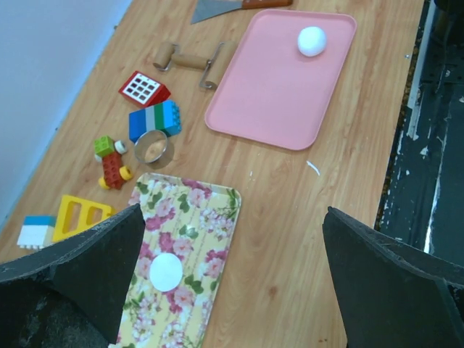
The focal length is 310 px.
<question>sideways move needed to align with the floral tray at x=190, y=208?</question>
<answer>0.079 metres to the left</answer>
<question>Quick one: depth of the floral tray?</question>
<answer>around 0.555 metres</answer>
